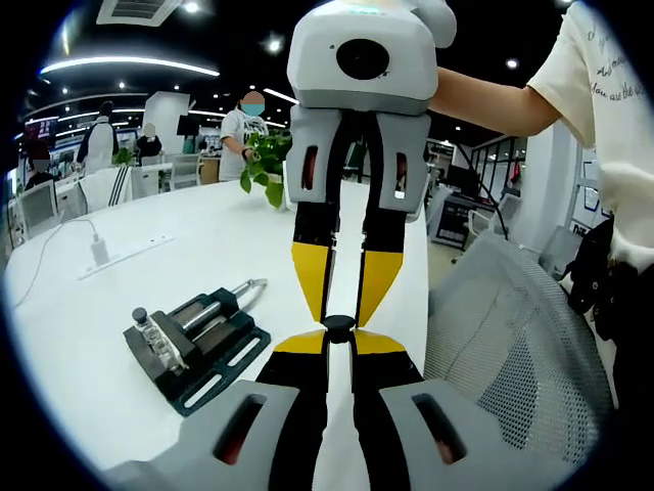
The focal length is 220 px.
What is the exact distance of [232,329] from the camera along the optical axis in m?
0.21

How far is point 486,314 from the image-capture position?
0.713 ft

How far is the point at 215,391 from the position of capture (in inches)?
5.66

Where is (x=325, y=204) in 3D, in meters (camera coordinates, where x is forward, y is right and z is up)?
(0.115, -0.005, 0.019)

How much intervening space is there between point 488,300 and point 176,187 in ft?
11.60

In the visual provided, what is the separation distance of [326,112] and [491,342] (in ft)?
0.92

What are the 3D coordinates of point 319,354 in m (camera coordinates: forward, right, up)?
(0.085, -0.007, -0.050)

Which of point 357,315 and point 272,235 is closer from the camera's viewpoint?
point 357,315

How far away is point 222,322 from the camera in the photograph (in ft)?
0.69

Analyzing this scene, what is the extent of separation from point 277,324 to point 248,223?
0.41m

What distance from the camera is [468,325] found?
23.4 centimetres

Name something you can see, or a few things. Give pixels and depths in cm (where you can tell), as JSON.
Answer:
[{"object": "grey mesh chair", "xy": [510, 339]}, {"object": "vise", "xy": [199, 343]}, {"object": "stopper", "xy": [337, 327], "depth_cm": 11.4}]

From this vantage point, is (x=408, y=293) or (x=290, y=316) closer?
(x=290, y=316)

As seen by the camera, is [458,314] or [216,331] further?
[458,314]

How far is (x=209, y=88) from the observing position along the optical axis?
379.2 centimetres

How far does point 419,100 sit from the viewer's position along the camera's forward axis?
8.9 centimetres

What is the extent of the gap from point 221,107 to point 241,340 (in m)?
6.44

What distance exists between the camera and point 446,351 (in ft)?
0.76
